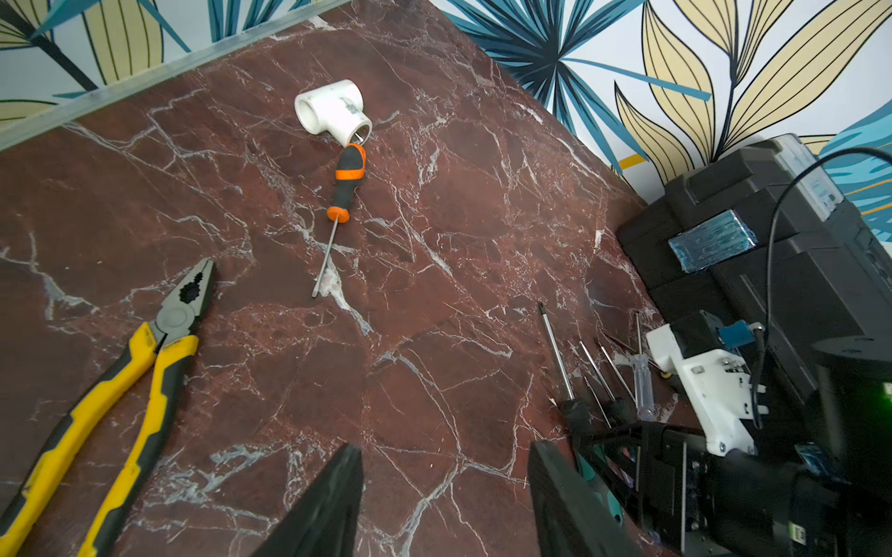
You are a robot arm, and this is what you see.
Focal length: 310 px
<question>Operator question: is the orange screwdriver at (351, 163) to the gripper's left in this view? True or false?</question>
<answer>true</answer>
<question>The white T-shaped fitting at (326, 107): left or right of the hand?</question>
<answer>left</answer>
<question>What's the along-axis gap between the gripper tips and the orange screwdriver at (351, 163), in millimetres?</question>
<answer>254 millimetres</answer>
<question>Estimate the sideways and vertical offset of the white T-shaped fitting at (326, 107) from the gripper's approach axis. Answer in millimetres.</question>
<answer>left 115 millimetres; up 89 millimetres</answer>
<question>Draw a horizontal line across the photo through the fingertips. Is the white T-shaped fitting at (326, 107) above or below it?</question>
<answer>above</answer>
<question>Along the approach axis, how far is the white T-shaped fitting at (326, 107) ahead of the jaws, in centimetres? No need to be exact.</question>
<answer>28 centimetres</answer>
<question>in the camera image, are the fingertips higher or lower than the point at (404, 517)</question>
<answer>higher</answer>
